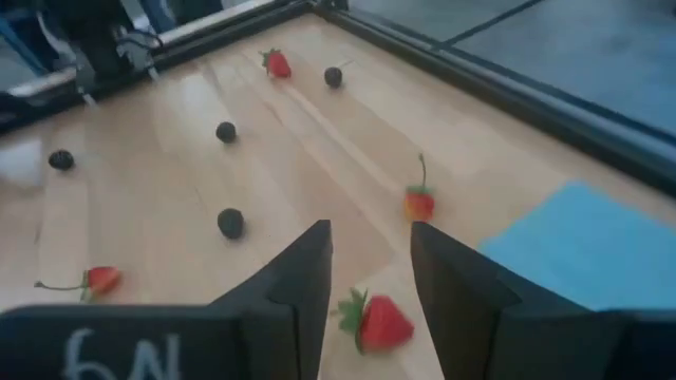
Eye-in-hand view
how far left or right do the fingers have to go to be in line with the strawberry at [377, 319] right by 13 mm
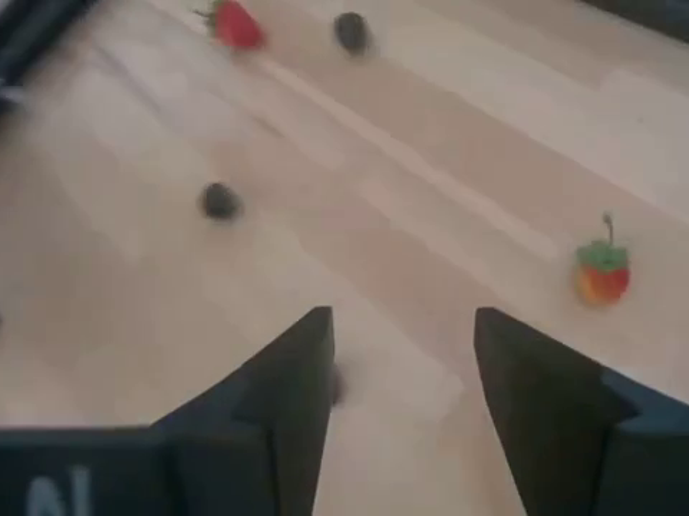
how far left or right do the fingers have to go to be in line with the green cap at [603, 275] right by 106 mm
